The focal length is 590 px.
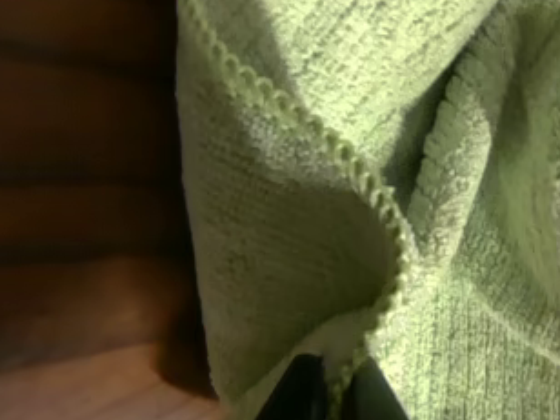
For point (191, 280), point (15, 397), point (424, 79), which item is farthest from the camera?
point (424, 79)

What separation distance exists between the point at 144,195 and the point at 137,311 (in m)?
0.023

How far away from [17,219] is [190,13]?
0.132 ft

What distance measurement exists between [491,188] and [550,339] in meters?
0.048

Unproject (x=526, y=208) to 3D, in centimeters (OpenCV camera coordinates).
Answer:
(7.3, -0.1, 16.9)

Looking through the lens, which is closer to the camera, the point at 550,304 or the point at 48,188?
the point at 48,188

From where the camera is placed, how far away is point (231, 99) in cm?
9.3

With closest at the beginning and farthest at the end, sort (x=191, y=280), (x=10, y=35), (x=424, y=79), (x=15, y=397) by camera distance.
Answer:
(x=10, y=35) < (x=15, y=397) < (x=191, y=280) < (x=424, y=79)

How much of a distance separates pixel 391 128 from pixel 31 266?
10.1 cm

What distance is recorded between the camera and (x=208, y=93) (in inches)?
3.73

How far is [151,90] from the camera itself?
100mm

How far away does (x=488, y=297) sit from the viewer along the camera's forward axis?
0.598 ft

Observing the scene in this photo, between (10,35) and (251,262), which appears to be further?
(251,262)

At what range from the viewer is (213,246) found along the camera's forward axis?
10.9cm

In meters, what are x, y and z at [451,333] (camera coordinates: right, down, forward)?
(0.054, 0.039, 0.184)

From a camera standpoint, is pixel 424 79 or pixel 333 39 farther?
pixel 424 79

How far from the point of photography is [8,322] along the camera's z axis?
93 mm

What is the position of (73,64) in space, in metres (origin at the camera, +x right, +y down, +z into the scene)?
(-0.030, -0.021, 0.087)

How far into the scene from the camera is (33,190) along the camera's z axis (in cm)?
8.9

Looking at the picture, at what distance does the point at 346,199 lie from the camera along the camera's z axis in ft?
0.322

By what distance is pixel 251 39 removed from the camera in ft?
0.348

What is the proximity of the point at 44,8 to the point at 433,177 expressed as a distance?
124mm

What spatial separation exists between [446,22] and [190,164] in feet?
0.301
